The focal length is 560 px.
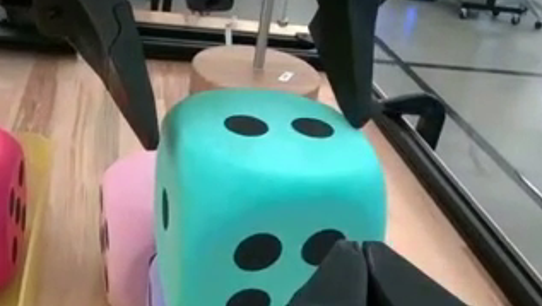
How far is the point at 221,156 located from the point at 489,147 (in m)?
2.541

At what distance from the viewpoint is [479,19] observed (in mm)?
4447

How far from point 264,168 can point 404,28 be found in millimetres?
3953

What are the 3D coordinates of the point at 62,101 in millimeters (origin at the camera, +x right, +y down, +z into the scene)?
(-196, -48, 541)

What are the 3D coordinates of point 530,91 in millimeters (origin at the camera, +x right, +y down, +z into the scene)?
(1548, -366, 3209)

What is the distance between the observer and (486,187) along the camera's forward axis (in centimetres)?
219.7

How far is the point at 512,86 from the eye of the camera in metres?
3.250

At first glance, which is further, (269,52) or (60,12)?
(269,52)

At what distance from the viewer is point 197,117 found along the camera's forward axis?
21.2cm

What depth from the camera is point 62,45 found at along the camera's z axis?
24.76 inches

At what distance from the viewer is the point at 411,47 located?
359.8cm

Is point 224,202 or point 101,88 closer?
point 224,202

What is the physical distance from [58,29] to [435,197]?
36.2 centimetres

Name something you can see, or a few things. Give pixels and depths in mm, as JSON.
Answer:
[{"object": "cyan die", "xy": [262, 209], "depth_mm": 185}]

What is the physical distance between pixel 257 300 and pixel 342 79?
0.320 feet

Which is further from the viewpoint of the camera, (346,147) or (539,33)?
(539,33)

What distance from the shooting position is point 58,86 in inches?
22.33

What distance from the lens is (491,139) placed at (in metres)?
2.585
